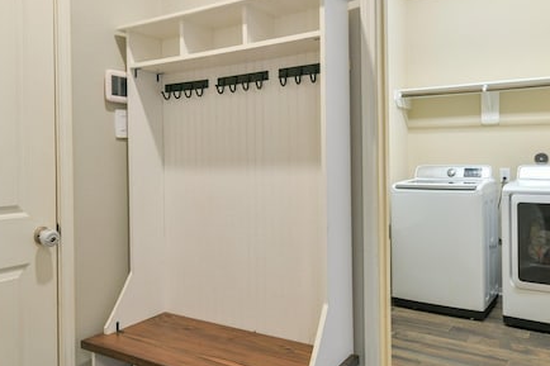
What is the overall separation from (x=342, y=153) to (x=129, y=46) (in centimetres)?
102

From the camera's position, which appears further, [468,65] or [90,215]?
[468,65]

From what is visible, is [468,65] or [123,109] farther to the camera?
[468,65]

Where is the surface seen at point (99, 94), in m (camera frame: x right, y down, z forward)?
(-0.72, -0.37, 1.85)

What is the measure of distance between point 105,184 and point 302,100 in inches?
34.8

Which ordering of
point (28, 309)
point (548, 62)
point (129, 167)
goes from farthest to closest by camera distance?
point (548, 62)
point (129, 167)
point (28, 309)

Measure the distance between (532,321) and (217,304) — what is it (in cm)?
255

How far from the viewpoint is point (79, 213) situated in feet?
5.89

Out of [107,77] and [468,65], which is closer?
[107,77]

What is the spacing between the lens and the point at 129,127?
6.36 feet

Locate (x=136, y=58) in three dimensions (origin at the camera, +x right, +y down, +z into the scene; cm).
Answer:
(-60, -53, 193)

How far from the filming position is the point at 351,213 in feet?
5.59

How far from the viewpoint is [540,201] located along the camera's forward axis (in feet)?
11.0

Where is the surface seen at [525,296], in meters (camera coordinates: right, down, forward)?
(1.76, 0.80, 3.44)

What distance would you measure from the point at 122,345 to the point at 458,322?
2731 millimetres

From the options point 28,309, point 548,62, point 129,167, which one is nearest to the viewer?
point 28,309

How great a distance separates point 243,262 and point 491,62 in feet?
10.4

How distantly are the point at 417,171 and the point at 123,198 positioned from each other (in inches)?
118

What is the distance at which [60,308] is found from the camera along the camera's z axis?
1733mm

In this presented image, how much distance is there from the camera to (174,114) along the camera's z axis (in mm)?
2045

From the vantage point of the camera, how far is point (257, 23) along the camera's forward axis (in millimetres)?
1700

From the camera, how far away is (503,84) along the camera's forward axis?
3.73 meters

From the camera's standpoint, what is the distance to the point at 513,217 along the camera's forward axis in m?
3.45
